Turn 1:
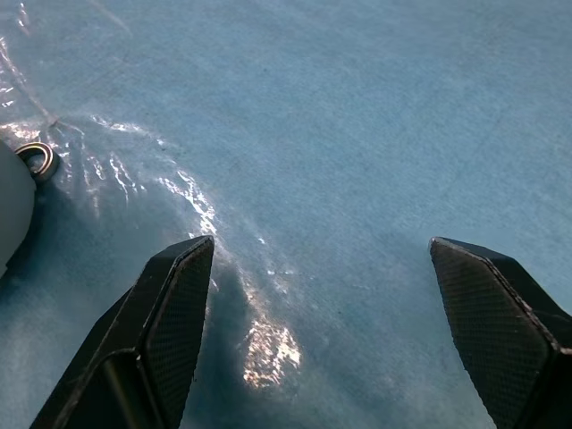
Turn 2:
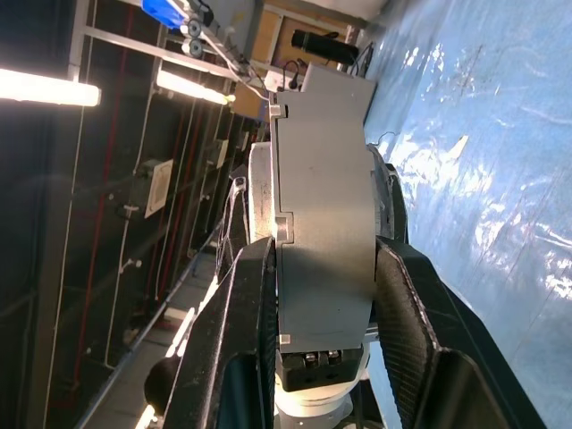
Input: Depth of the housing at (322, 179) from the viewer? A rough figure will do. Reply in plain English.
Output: Seen from the camera, the housing at (322, 179) lies at a depth of 10 centimetres.
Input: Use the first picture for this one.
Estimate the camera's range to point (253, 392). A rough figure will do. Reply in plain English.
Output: The camera sees point (253, 392) at a depth of 10 centimetres.
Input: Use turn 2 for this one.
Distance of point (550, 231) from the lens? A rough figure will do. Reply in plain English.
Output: Point (550, 231) is at a depth of 21 centimetres.
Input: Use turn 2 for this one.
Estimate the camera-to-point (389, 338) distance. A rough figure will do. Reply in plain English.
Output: The range from the camera to point (389, 338) is 8 centimetres.
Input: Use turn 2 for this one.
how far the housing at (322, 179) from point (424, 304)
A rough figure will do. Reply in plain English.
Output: distance from the housing at (322, 179) to point (424, 304) is roughly 4 centimetres
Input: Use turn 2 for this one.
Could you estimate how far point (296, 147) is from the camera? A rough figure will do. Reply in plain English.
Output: Point (296, 147) appears at a camera distance of 10 centimetres.
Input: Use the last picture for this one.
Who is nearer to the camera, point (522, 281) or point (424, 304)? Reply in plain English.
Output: From the camera's viewpoint, the closer of point (522, 281) and point (424, 304) is point (424, 304).
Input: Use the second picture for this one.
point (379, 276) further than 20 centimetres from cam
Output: no
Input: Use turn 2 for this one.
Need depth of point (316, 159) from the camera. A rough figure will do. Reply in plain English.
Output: The z-distance from the camera to point (316, 159) is 10 centimetres.
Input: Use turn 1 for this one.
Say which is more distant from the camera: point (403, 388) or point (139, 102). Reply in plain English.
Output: Comparing how far point (403, 388) and point (139, 102) are from the camera, the farther is point (139, 102).
